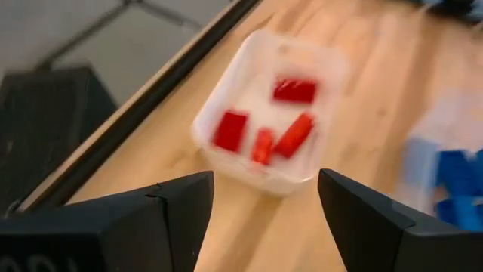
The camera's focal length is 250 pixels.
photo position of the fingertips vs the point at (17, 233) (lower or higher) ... higher
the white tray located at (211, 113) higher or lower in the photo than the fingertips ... higher
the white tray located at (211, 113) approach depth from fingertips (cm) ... 21
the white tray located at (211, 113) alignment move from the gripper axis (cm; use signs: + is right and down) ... [-5, 2]
